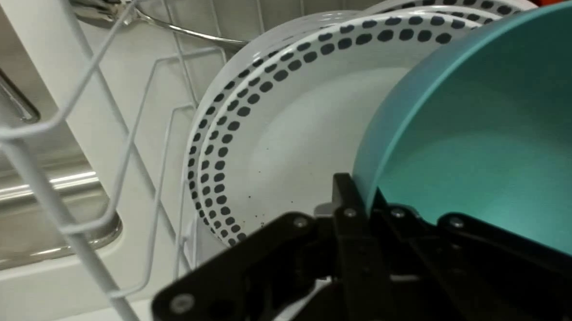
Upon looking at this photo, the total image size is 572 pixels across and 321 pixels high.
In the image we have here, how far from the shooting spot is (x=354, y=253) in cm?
9.7

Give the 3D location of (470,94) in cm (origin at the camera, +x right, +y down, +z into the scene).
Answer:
(9.3, -3.4, 17.9)

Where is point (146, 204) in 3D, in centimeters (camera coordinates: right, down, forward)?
(-14.7, 4.7, 37.6)

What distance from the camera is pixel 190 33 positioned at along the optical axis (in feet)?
0.892

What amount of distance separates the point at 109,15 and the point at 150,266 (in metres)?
0.182

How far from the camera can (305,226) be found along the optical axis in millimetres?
117

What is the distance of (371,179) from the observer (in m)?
0.137

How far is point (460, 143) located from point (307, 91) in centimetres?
9.5

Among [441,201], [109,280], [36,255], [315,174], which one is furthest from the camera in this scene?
[36,255]

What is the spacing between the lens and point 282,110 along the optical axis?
232 millimetres

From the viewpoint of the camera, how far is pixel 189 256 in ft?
1.027

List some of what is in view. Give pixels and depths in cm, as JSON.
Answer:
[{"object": "plates", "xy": [309, 113], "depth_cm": 23.7}, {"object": "bowl", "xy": [487, 142], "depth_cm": 19.8}]

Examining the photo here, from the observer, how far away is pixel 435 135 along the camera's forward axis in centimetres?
19.2

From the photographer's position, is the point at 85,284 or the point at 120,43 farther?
the point at 85,284

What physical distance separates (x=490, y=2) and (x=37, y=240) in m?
0.514

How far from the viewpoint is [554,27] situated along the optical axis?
5.62 inches

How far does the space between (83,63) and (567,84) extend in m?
0.319

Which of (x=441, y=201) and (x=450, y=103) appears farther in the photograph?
(x=441, y=201)
